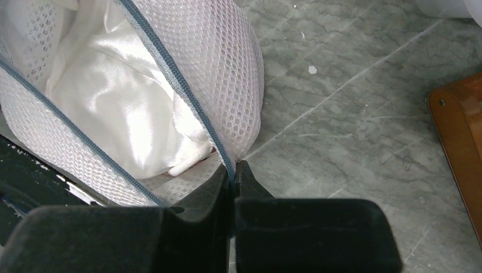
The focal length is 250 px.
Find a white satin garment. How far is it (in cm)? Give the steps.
Pixel: (109, 89)
Edges: (63, 24), (166, 171)
Size in pixels = √((166 − 63)² + (171 − 24)²) = 179 px
Physical size ≈ 12.0 cm
Distance from the camera = focal length × physical size / size in pixels = 250 × 12.0 / 179 = 16.8 cm
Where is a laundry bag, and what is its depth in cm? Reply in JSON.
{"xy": [131, 74], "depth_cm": 18.6}
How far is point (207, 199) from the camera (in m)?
0.09
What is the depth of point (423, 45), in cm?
19.7
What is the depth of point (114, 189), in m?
0.13
